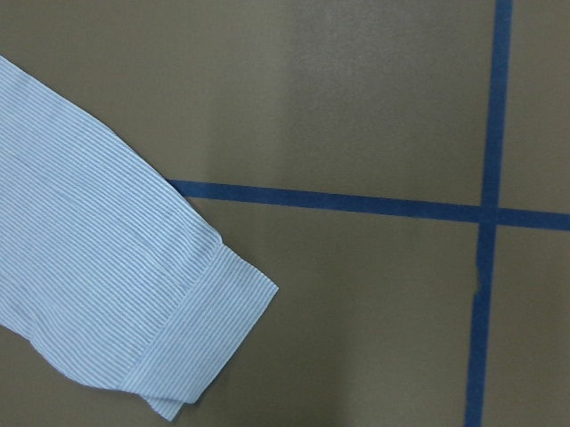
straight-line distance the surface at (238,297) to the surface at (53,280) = 120 millimeters
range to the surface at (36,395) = 262 millimeters
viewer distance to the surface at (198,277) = 252 millimeters
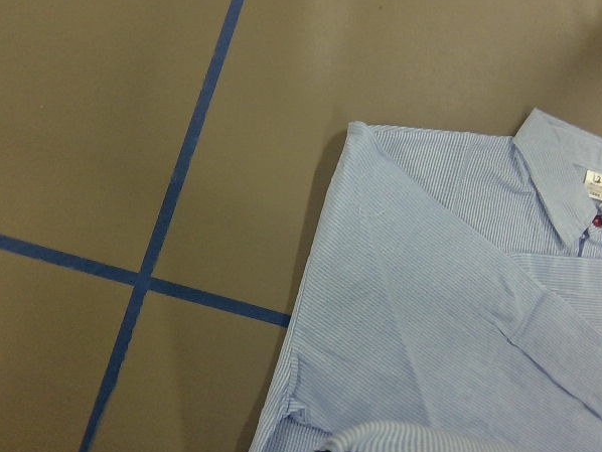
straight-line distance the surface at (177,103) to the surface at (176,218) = 95 millimeters
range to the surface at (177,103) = 382 millimeters
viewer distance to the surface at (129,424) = 339 millimeters
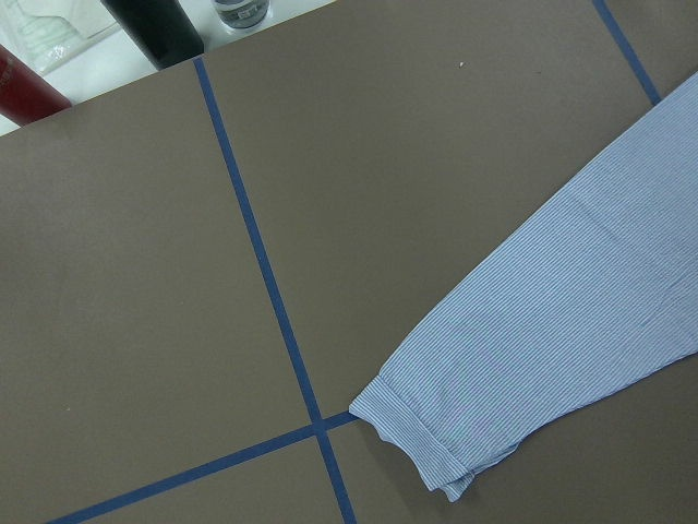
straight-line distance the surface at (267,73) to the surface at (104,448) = 398 millimeters
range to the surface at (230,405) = 459 millimeters
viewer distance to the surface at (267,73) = 528 millimeters
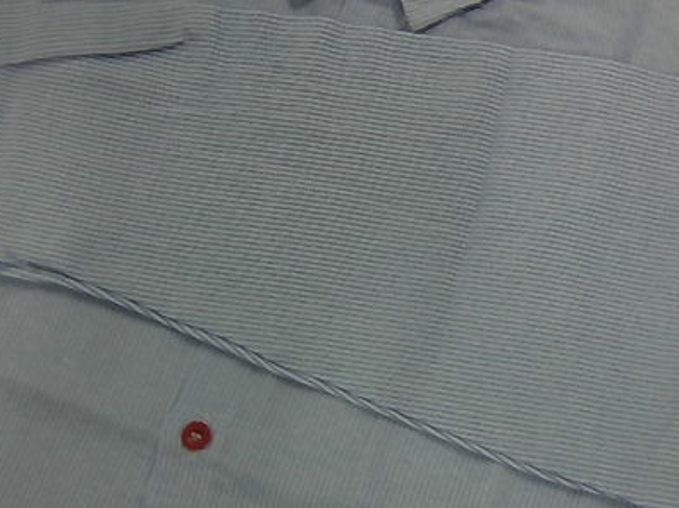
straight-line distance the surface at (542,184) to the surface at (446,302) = 71 millimeters
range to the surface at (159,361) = 352 millimeters
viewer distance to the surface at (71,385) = 351 millimeters
